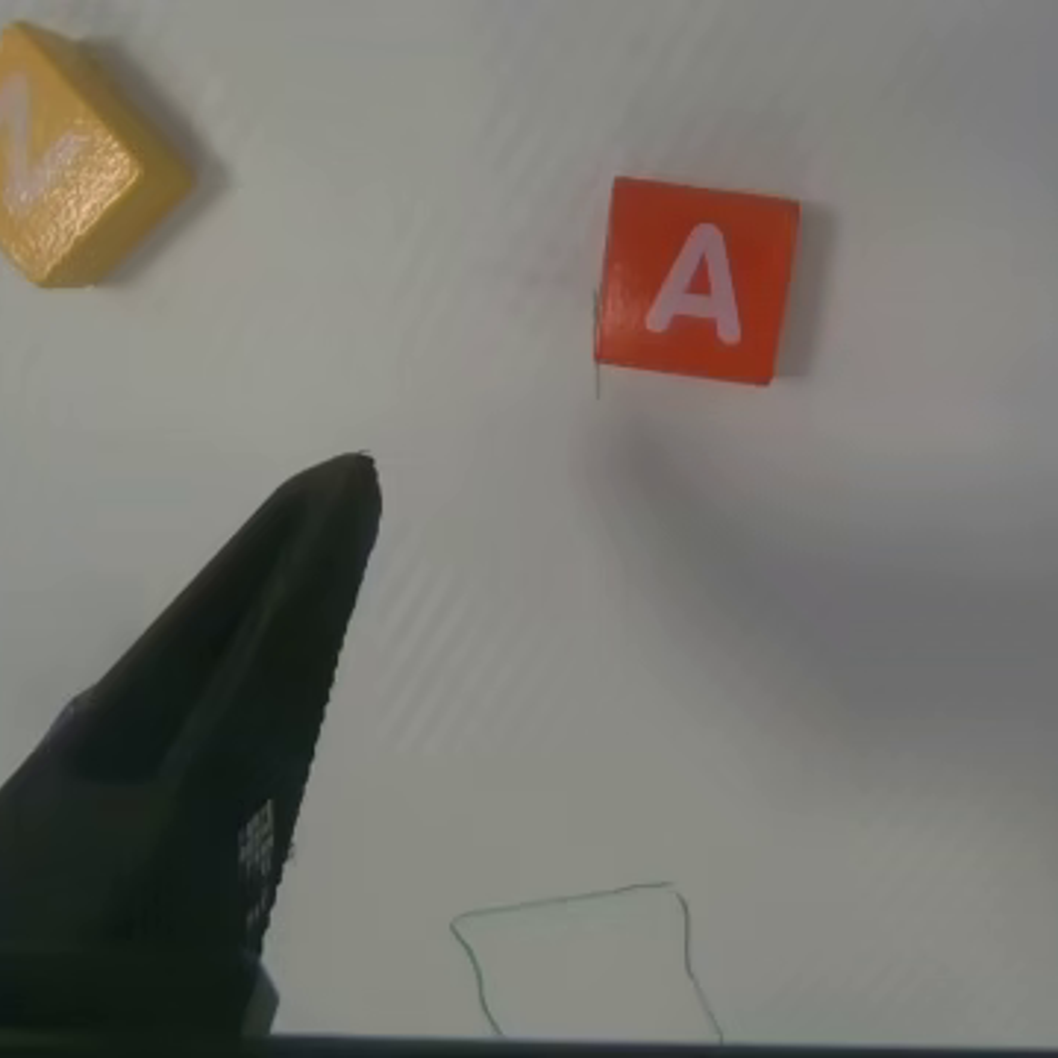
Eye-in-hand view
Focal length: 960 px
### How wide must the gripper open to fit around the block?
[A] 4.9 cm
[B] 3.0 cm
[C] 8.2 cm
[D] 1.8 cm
[B]

